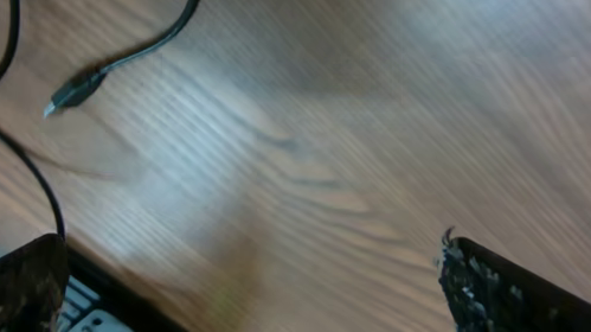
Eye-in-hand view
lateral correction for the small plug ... left
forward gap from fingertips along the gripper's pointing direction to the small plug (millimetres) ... 144
